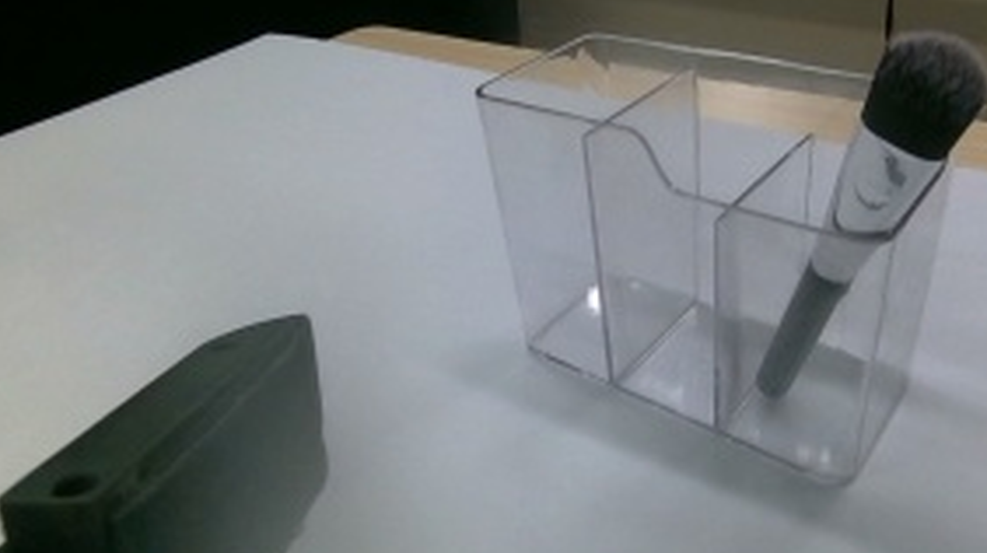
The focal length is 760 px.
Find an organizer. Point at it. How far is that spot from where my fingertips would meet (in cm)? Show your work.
Where the fingertips would meet: pixel (667, 351), depth ≈ 11.2 cm
Organizer: pixel (631, 302), depth ≈ 23.2 cm
Ahead = object depth - fingertip depth = 23.2 - 11.2 = 12.0 cm
Right of the fingertips ≈ -0.1 cm
Down from the fingertips ≈ -0.6 cm
Total distance = √(ahead² + right² + down²) = √(12.0² + (-0.1)² + (-0.6)²) = 12.0 cm
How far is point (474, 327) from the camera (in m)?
0.297
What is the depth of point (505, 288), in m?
0.316
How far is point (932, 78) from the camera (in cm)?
13.5
